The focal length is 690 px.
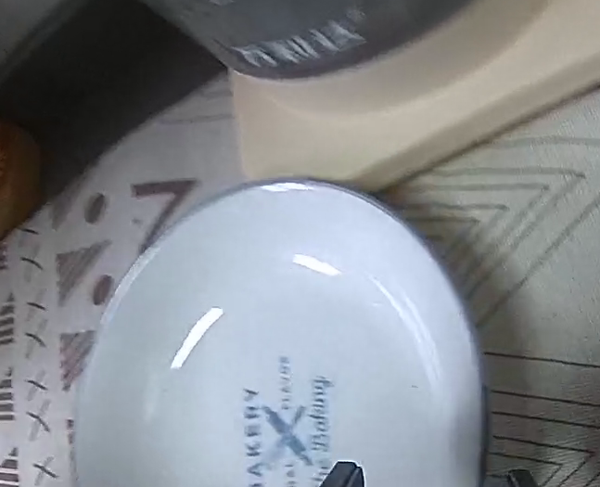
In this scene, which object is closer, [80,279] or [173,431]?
[173,431]

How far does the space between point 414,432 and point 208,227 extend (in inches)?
4.19

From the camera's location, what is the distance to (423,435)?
0.208 meters

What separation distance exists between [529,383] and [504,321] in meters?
0.022

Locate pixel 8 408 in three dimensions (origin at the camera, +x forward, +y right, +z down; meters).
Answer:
(0.352, -0.164, 0.085)

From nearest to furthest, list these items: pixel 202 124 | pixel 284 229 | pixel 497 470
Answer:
1. pixel 497 470
2. pixel 284 229
3. pixel 202 124

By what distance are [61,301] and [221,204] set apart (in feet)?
0.481

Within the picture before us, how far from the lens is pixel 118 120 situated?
0.362 meters

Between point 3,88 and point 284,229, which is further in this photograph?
point 3,88

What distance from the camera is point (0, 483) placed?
1.115 feet

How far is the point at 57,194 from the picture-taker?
1.244 feet

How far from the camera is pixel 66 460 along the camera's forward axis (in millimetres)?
313

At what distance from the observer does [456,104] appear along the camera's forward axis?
218 mm

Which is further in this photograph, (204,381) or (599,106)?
(204,381)

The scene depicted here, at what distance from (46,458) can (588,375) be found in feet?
0.859

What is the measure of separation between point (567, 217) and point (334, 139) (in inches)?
3.38

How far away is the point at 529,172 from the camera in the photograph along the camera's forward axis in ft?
0.714

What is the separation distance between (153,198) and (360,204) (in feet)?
0.456

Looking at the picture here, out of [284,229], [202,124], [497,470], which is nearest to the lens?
[497,470]

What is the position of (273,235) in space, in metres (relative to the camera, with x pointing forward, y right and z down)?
(0.245, -0.010, -0.003)

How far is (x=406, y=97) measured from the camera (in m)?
0.223

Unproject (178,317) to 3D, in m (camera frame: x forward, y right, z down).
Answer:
(0.267, -0.048, 0.028)

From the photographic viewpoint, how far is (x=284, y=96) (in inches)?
9.69
